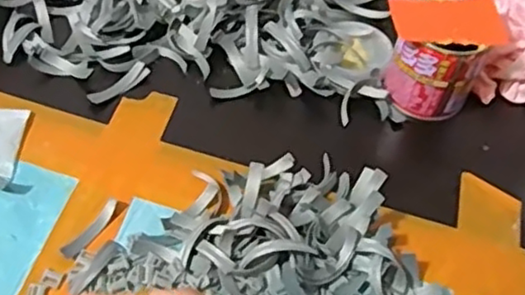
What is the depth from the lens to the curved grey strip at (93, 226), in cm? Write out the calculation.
Opposite edges: (117, 202), (63, 257)
True size parallel to the image plane ≈ 5.1 cm
Size in the image = √((117 − 63)² + (257 − 202)²) = 77 px
Focal length ≈ 640 px
Distance = focal length × true size ÷ size in the image = 640 × 5.1 ÷ 77 = 42.4 cm
